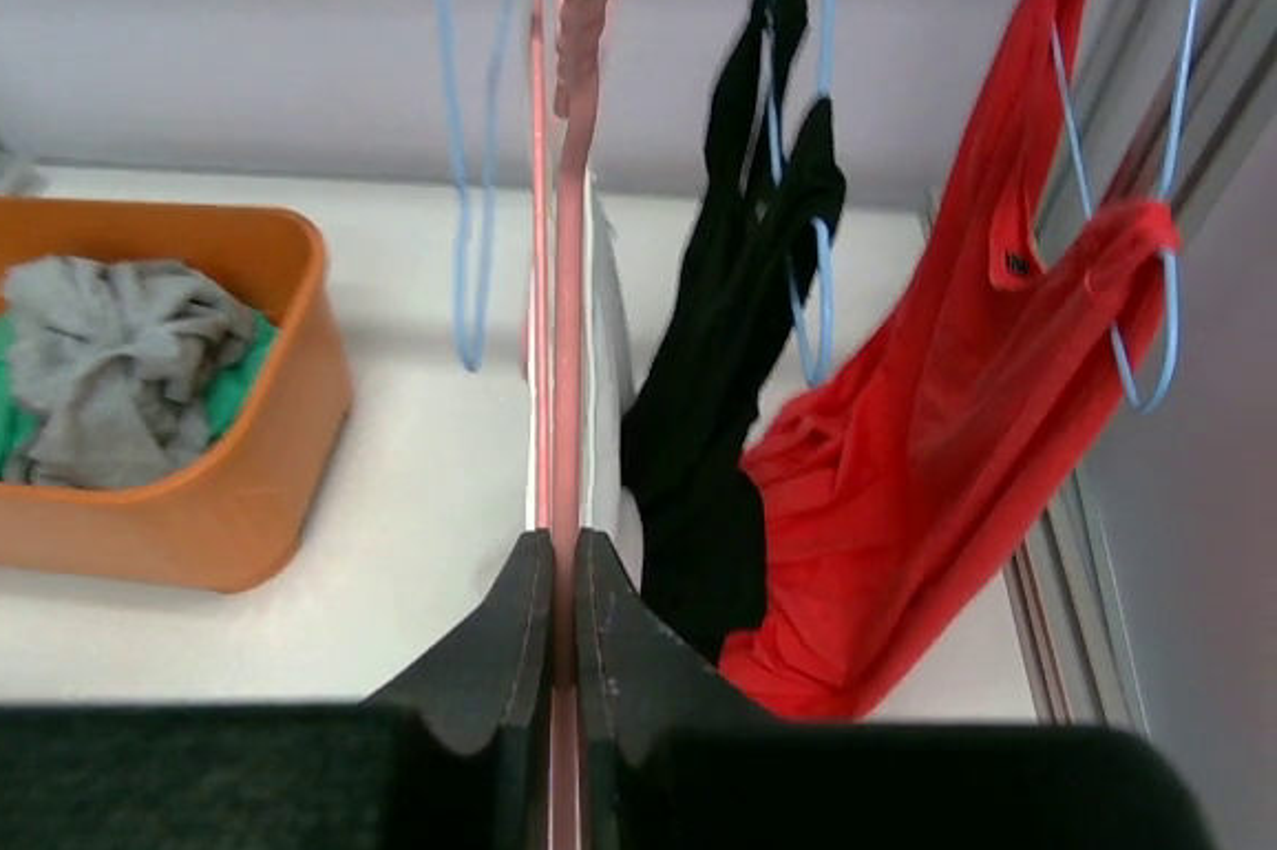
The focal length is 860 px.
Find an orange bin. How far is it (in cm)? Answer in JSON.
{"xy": [213, 526], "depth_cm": 56.2}
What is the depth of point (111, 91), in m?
0.940
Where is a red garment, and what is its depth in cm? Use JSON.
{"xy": [902, 475], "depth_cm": 59.7}
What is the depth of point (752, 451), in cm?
67.0
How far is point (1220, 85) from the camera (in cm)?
44.0
